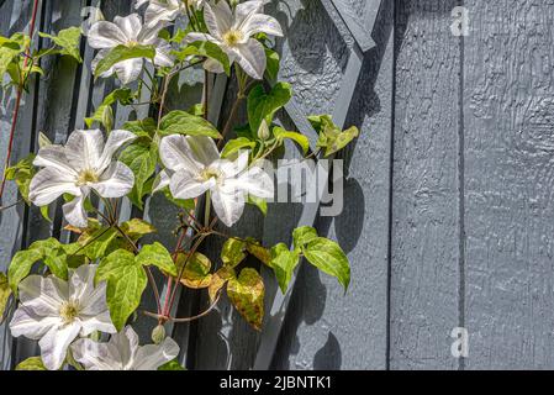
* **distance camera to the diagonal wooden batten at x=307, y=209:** 111.5 centimeters
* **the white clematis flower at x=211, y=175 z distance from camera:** 104.6 centimeters
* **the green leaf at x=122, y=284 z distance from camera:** 101.8 centimeters
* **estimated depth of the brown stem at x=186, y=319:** 110.5 centimeters
